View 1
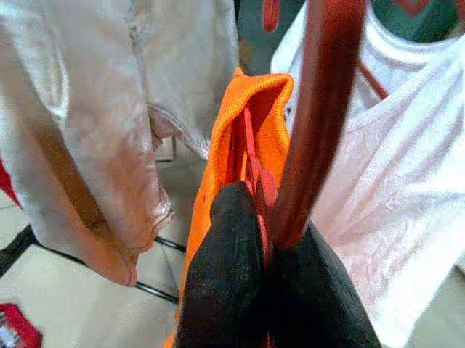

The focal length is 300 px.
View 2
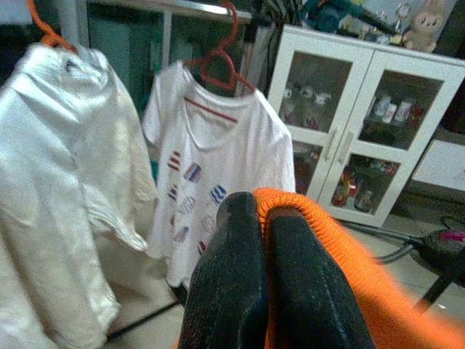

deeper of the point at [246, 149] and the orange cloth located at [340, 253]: point at [246, 149]
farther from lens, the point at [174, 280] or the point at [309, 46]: point at [309, 46]
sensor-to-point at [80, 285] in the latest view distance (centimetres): 41.8
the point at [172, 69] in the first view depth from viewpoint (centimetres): 37.1
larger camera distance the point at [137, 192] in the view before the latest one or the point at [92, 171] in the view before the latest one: point at [137, 192] in the view before the latest one
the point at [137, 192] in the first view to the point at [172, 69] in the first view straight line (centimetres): 16.5
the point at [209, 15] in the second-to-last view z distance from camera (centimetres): 34.8
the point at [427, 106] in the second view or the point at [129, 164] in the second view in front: point at [129, 164] in the second view
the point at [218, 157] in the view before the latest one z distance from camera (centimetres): 12.2
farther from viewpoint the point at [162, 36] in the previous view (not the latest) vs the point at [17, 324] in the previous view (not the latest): point at [17, 324] in the previous view (not the latest)
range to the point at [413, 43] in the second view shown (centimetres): 123.3
